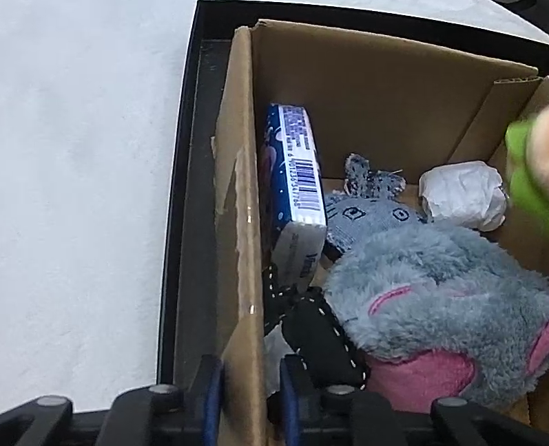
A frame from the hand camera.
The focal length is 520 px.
> Please report how much more distance separates the camera from the surface at (365, 149) than from the surface at (546, 200).
~115 mm
> Please report the distance between the lens and the surface at (415, 248).
~200 mm
> Give me the depth of the surface at (356, 3).
~420 mm
> Please give distance of the surface at (304, 439) from the surface at (493, 191).
~197 mm
> Roughly how far is the surface at (446, 133) from the surface at (356, 3) in the actual scene?
~215 mm
> 200 mm — is the surface at (493, 191) closer than that to the camera? Return a boolean.
false
> Give me the depth of the surface at (304, 439).
~99 mm
